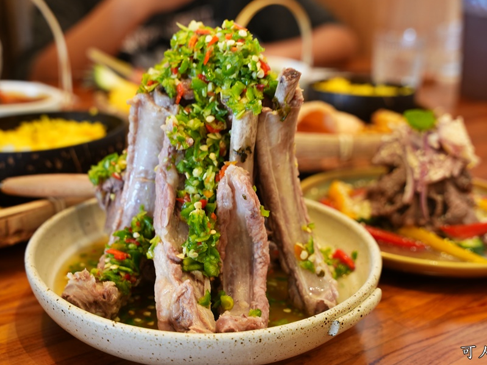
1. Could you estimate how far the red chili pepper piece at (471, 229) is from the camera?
665 millimetres
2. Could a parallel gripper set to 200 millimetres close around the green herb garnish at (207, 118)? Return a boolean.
True
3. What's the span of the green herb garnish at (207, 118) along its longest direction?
160 millimetres
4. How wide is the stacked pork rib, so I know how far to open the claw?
160 millimetres
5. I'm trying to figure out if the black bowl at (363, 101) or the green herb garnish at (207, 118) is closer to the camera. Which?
The green herb garnish
